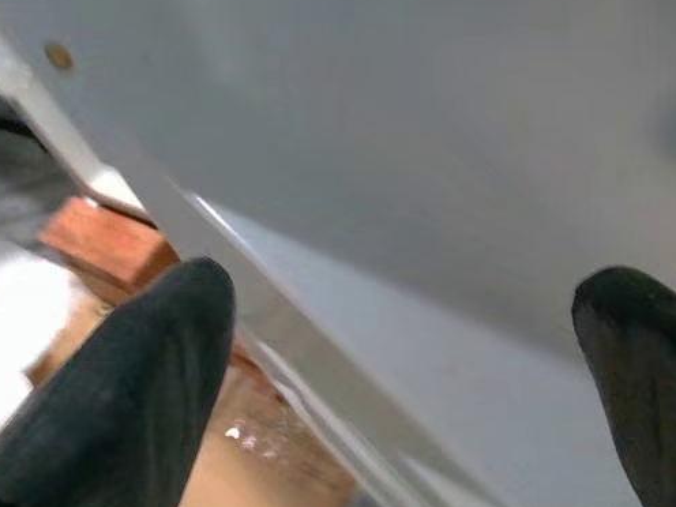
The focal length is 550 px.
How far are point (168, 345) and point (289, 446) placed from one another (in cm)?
75.6

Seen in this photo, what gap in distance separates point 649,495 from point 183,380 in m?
0.068

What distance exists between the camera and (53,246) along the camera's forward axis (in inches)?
30.97

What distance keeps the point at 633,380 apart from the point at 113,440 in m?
0.070

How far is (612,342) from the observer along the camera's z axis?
0.085 meters

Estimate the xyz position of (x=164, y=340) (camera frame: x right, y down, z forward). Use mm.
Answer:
(-22, 11, 71)

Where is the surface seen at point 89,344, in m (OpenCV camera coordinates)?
(-0.030, 0.011, 0.068)

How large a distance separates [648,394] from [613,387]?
11 millimetres

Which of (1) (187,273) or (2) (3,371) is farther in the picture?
(2) (3,371)

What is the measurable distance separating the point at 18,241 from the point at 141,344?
1.097m

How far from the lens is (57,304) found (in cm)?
93.5

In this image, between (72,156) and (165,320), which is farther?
(72,156)

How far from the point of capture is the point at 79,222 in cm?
80.0

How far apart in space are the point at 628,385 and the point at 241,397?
2.576 feet

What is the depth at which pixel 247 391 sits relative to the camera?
0.823 meters

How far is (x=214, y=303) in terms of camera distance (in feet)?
0.290

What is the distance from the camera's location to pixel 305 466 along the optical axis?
76.5cm

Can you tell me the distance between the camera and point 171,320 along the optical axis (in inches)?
2.92

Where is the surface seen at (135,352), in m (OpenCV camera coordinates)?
(-0.024, 0.012, 0.066)

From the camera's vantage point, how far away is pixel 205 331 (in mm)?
82
